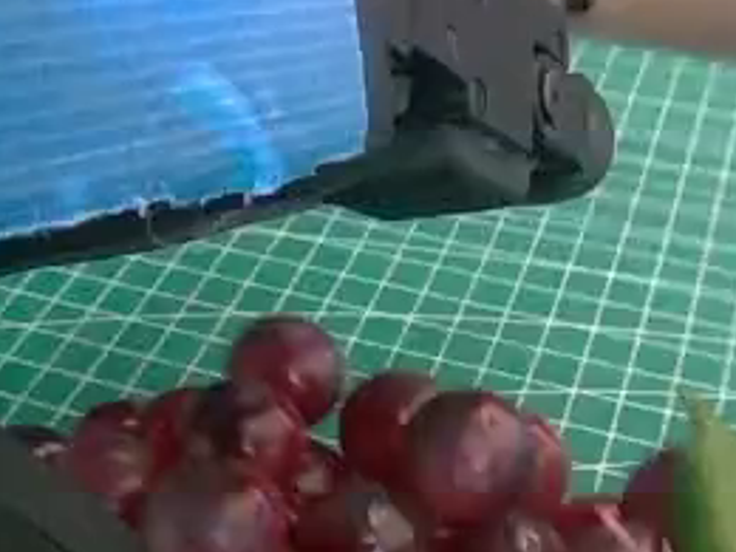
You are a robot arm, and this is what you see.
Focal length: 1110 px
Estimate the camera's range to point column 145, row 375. ~23.2 cm
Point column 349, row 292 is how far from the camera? ~25.3 cm
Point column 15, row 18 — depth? ~6.3 cm
